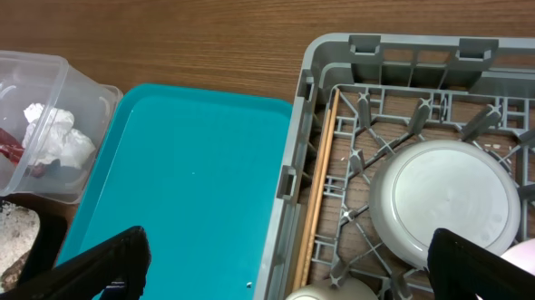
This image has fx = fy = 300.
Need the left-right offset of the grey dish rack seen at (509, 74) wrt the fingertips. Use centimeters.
21 centimeters to the right.
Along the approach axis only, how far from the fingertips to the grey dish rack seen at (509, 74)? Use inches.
8 inches.
